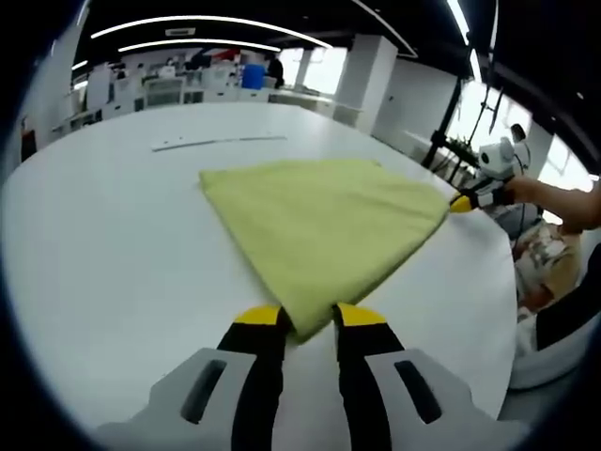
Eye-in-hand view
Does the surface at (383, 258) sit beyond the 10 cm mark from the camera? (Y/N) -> Y.
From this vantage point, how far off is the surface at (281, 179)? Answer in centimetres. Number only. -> 25.2
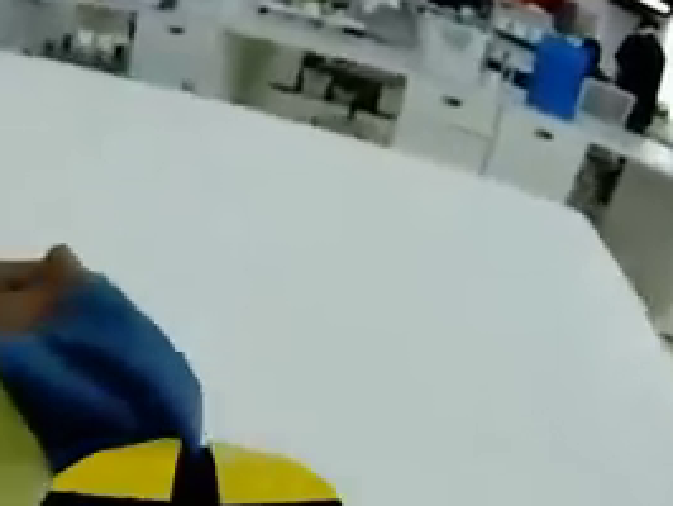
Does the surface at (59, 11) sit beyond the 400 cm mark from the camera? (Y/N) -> N.
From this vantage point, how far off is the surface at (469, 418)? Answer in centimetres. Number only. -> 28.9
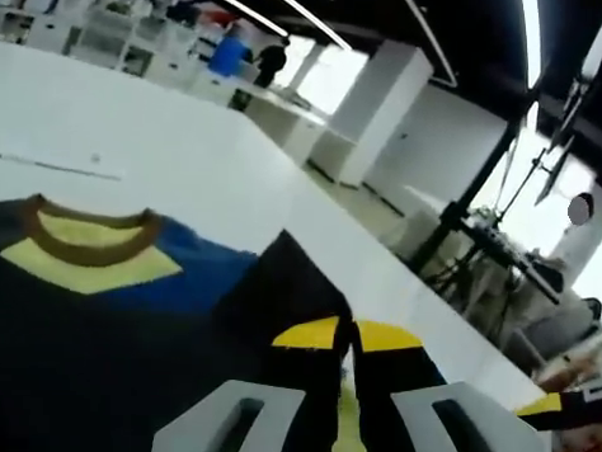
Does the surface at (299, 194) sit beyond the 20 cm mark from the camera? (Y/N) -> Y.
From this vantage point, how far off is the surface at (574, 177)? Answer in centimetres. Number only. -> 242.6
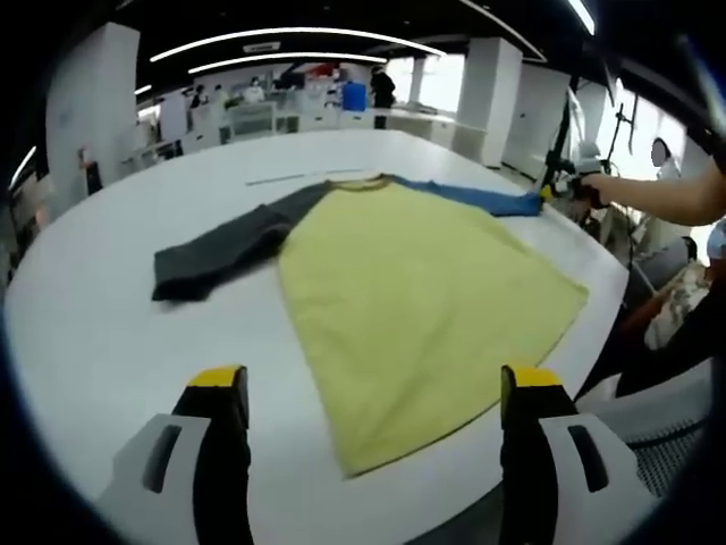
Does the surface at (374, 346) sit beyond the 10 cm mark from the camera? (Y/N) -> Y.
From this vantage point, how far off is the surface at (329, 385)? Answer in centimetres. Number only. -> 16.2
